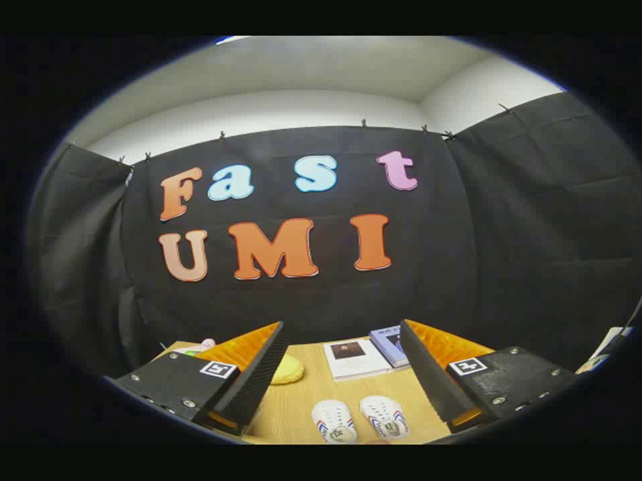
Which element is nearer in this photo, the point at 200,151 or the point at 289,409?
the point at 289,409

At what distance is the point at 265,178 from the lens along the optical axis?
909mm

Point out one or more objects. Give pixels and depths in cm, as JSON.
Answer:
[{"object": "blue book", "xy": [392, 344], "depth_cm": 67.5}, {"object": "white book", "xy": [354, 359], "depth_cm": 66.5}, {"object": "wooden table", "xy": [297, 407], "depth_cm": 41.4}]

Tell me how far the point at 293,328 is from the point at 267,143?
96.3cm

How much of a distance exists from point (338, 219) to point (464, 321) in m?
0.905

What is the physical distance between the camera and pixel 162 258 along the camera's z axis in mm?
858

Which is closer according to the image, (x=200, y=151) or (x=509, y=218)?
(x=509, y=218)

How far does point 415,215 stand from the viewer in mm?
941

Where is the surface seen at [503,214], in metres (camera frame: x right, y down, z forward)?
(0.871, -0.158, 0.785)

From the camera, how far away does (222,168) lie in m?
0.902

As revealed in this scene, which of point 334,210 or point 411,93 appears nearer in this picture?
point 334,210

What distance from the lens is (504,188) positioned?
0.763 meters

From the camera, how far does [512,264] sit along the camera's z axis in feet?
2.418

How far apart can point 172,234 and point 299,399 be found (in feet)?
3.048

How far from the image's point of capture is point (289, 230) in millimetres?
897

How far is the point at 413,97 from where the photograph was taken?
1.737m

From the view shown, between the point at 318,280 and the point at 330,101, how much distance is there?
1837 mm

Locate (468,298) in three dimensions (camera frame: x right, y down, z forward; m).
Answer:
(0.766, 0.345, 0.923)
